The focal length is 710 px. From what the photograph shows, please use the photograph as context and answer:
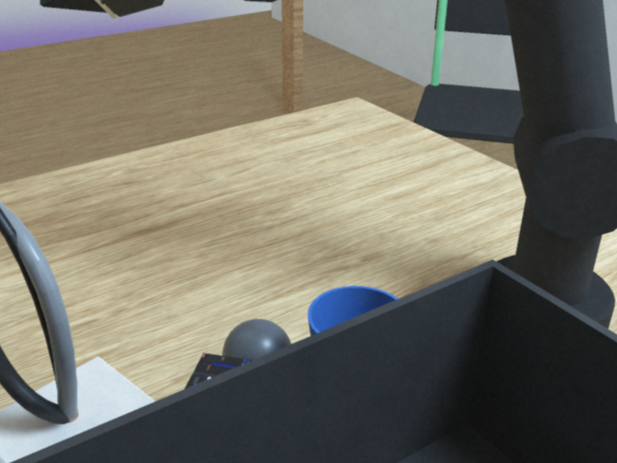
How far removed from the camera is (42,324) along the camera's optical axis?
47.5 cm

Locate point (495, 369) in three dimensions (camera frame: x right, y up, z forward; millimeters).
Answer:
(153, -114, 587)

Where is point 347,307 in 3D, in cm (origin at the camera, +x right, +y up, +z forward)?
(3.5, -7.0, 65.2)

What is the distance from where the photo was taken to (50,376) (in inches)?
27.19

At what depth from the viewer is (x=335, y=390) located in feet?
1.67

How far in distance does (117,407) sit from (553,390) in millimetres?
329

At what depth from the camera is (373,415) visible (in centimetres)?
54.9

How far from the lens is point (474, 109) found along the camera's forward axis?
227.6 cm

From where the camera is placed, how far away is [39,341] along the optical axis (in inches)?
29.01

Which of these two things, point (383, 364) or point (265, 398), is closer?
point (265, 398)

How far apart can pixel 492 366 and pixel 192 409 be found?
0.27 metres

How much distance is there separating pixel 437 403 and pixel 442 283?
12.2 cm

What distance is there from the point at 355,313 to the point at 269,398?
20.0 cm

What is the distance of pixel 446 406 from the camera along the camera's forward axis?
606 millimetres

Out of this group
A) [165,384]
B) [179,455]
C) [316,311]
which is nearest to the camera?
[179,455]

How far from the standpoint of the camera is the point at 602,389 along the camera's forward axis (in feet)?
1.64

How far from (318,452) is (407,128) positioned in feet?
2.68

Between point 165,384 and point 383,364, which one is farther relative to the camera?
point 165,384

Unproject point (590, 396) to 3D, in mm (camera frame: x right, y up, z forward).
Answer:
(201, -117, 509)

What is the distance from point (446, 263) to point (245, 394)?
47.1cm

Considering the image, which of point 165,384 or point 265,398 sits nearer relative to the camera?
point 265,398

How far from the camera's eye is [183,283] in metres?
0.83

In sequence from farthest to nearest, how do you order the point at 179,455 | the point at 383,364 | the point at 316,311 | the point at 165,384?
the point at 165,384 → the point at 316,311 → the point at 383,364 → the point at 179,455
